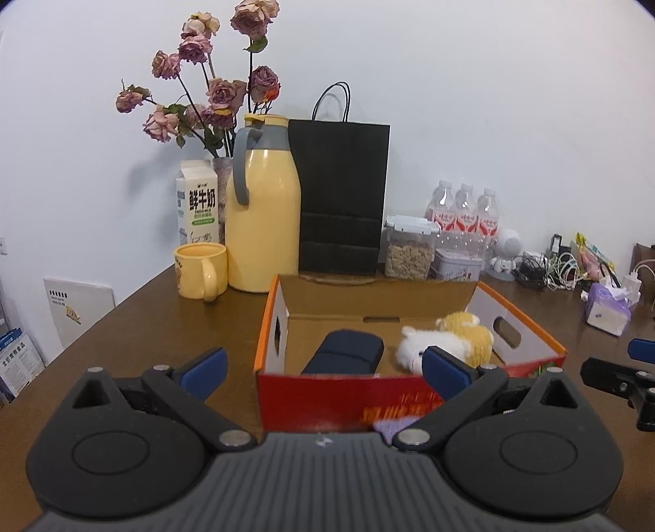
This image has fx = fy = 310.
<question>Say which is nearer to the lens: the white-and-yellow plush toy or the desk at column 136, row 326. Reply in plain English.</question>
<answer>Closer: the white-and-yellow plush toy</answer>
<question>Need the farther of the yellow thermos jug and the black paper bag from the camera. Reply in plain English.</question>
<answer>That's the black paper bag.</answer>
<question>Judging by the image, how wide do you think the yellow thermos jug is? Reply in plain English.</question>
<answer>The yellow thermos jug: about 13.4 centimeters.</answer>
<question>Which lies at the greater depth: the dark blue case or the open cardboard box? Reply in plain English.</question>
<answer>It's the dark blue case.</answer>
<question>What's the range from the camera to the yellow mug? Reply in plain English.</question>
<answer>The yellow mug sits about 47.0 centimeters away.</answer>
